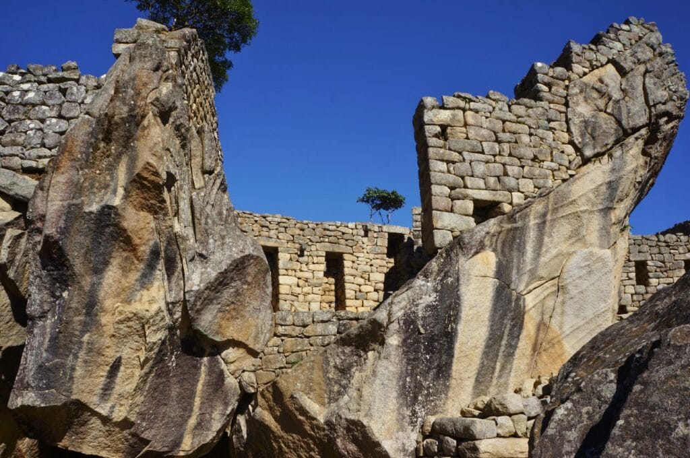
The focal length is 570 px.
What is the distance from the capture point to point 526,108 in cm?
796

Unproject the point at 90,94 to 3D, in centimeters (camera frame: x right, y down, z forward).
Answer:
(-297, -157, 665)

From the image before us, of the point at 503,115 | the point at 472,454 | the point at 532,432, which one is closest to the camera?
the point at 532,432

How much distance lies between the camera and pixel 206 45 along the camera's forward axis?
41.3ft

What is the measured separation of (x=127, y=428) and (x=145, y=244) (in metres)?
1.90

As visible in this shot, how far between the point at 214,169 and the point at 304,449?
360 centimetres

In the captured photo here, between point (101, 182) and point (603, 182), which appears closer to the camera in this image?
point (101, 182)

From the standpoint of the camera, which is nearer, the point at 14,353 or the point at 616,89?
the point at 14,353

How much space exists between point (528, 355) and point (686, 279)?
10.2 feet

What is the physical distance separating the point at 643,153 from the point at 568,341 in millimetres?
3011

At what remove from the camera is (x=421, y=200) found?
7.61 m

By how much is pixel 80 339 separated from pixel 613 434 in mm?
4715

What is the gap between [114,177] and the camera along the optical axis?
5.68 meters

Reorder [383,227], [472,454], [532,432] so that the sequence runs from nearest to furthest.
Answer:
[532,432], [472,454], [383,227]

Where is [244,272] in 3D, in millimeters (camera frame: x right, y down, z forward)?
(-1183, 511, 6684)

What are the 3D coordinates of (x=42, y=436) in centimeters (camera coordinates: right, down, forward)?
(-302, 207, 566)

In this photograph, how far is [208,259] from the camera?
6.45 metres

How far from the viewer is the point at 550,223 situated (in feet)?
23.3

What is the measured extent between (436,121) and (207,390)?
4419mm

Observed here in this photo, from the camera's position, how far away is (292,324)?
723cm

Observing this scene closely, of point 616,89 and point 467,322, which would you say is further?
point 616,89

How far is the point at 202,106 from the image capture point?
776 centimetres

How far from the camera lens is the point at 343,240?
12188 mm
